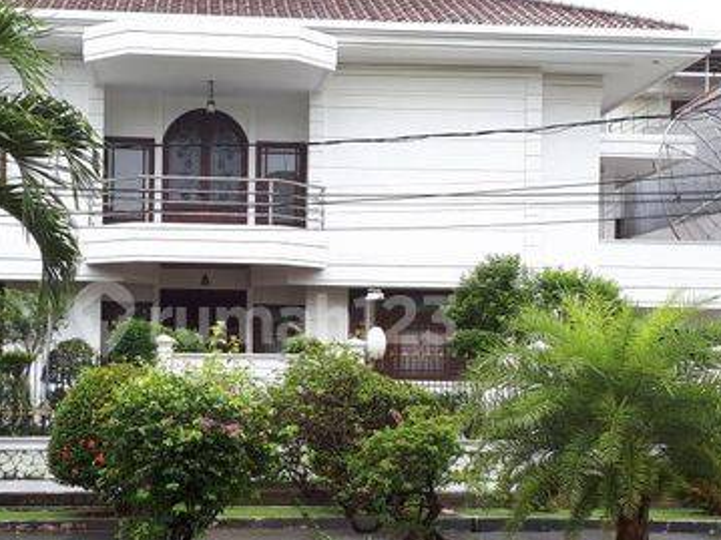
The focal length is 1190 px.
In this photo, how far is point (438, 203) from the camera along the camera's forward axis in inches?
887

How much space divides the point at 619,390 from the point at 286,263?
1263 cm

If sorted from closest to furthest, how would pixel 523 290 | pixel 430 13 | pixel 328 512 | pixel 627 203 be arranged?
pixel 328 512 → pixel 523 290 → pixel 430 13 → pixel 627 203

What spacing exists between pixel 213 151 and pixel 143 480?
49.4 feet

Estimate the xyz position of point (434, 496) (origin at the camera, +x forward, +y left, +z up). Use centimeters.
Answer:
(861, -54, -164)

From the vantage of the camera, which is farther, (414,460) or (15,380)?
(15,380)

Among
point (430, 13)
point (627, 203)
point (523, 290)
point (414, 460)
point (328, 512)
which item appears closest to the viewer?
point (414, 460)

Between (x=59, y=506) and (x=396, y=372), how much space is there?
23.7ft

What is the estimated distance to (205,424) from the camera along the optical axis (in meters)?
8.06

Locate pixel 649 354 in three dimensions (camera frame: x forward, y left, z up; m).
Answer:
(8.42, -2.00, -0.59)

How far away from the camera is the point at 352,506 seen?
29.0 feet

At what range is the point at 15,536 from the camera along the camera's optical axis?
1268 centimetres

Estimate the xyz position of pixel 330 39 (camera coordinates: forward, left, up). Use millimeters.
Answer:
(20895, 535, 4010)

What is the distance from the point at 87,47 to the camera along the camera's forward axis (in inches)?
795

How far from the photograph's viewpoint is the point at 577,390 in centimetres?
846

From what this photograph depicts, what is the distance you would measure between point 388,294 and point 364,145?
9.30 feet

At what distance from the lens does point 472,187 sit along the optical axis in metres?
22.7

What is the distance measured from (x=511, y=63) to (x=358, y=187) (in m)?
3.65

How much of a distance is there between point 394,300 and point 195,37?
6225mm

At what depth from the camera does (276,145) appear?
2276 cm

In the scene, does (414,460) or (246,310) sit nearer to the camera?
(414,460)

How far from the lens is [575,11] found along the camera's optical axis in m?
24.8

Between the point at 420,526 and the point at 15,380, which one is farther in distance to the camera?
the point at 15,380
